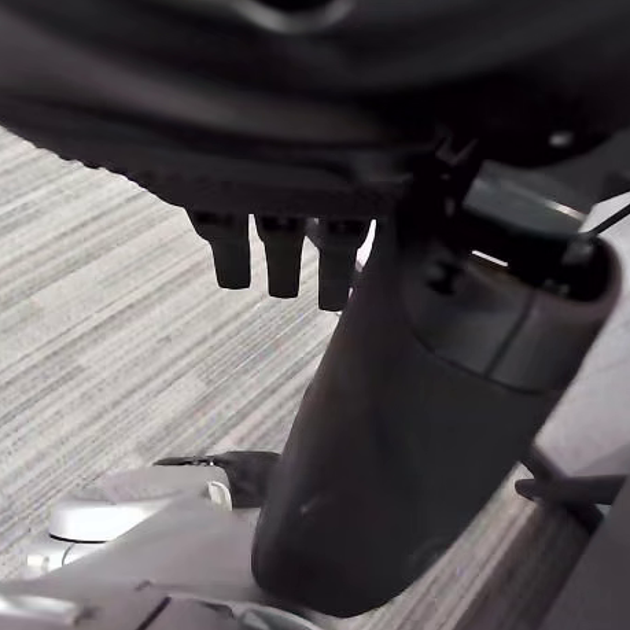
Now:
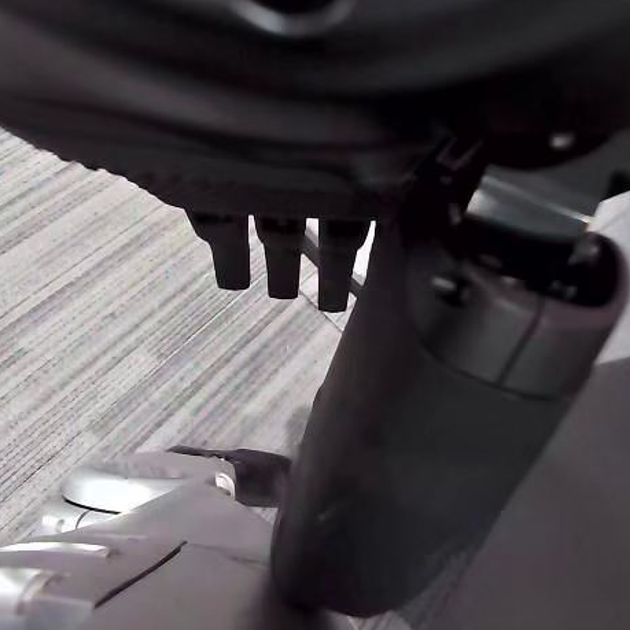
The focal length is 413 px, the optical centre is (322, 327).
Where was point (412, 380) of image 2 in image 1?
[401, 373]
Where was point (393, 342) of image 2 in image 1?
[383, 335]
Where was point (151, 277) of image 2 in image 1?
moved
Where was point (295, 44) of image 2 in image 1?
on the gripper
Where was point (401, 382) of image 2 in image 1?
[390, 375]
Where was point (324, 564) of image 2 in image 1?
on the gripper
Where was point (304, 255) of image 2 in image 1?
on the gripper
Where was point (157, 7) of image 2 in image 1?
on the gripper
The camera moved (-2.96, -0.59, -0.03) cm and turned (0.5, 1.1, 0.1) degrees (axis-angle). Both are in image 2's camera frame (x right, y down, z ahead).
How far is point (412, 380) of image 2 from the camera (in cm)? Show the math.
Match in image 1: (401, 373)
Lens distortion: small
Without the rotation = (401, 373) rotated by (-0.5, -1.1, -0.1) degrees = (393, 376)
Shift in x = 393 - 412 = -19 px
Pixels from centre = 393 - 322 = 71 px
Depth = (focal length * move right - pixels from centre * move ahead) / shift = (413 * (-2.96) - 71 * (-0.03)) / (-19) = (-1222.48 - (-2.13)) / (-19) = -1220.35 / (-19) = 64.2 cm
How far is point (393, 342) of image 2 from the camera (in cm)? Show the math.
Match in image 1: (383, 335)
Lens distortion: small
Without the rotation = (383, 335) rotated by (-0.5, -1.1, -0.1) degrees = (375, 338)
Shift in x = 375 - 393 = -18 px
Pixels from centre = 375 - 322 = 53 px
Depth = (focal length * move right - pixels from centre * move ahead) / shift = (413 * (-2.96) - 53 * (-0.03)) / (-18) = (-1222.48 - (-1.59)) / (-18) = -1220.89 / (-18) = 67.8 cm
